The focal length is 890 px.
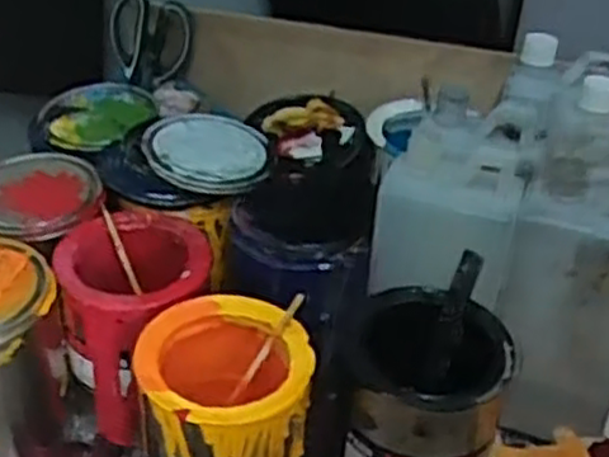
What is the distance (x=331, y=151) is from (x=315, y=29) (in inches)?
6.35

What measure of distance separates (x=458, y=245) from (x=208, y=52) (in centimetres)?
40.5

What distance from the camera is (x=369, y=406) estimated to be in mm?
543

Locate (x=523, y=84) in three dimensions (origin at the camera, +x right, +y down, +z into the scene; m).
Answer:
(0.181, -0.119, 0.746)

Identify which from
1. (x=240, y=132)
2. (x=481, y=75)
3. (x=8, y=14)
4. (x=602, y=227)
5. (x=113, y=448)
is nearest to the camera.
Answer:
(x=602, y=227)

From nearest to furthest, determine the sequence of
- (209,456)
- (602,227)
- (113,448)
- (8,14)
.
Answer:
(209,456)
(602,227)
(113,448)
(8,14)

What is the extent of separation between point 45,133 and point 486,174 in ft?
1.208

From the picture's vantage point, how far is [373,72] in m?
0.862

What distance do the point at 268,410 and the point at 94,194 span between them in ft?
0.806

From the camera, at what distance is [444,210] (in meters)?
0.601

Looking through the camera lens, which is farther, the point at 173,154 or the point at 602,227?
the point at 173,154

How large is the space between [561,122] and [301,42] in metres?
0.269

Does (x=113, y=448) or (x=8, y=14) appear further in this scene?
(x=8, y=14)

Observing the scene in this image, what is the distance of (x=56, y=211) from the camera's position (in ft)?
2.210

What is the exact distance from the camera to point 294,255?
627 millimetres

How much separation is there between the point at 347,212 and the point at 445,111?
0.107m

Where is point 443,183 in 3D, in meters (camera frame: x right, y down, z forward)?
(0.096, -0.031, 0.621)

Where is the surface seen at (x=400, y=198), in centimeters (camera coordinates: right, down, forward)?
(6.4, -2.0, 59.9)

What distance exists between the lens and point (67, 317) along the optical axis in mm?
603

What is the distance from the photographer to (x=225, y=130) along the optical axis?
0.717m

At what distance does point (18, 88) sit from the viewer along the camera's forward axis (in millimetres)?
1075

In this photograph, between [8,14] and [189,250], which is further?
[8,14]

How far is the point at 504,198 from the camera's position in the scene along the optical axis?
61.1 cm
